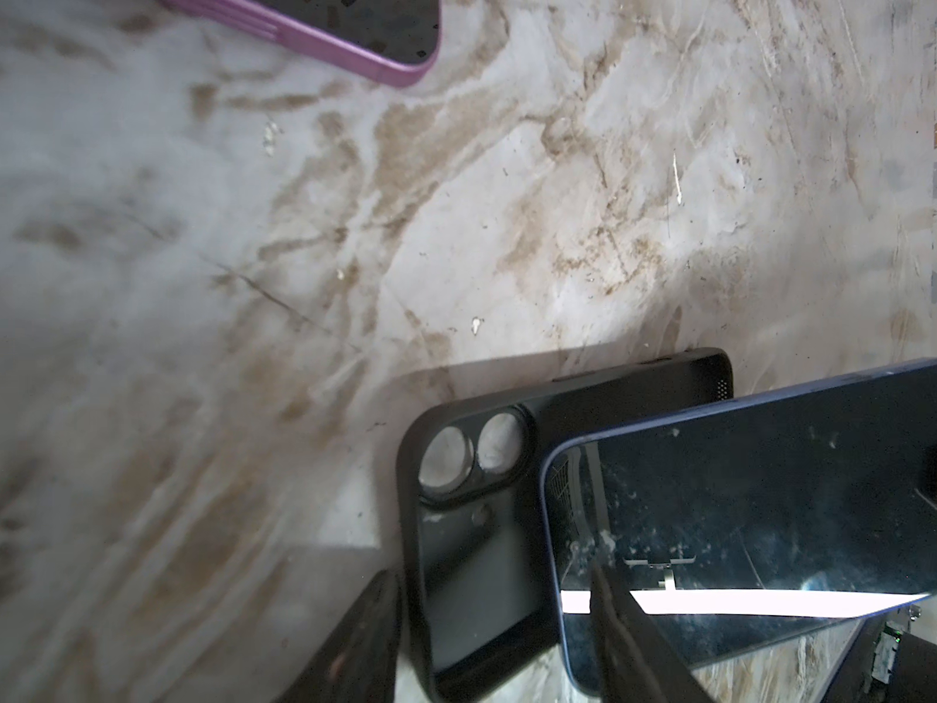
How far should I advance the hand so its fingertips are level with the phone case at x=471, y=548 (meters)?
0.015
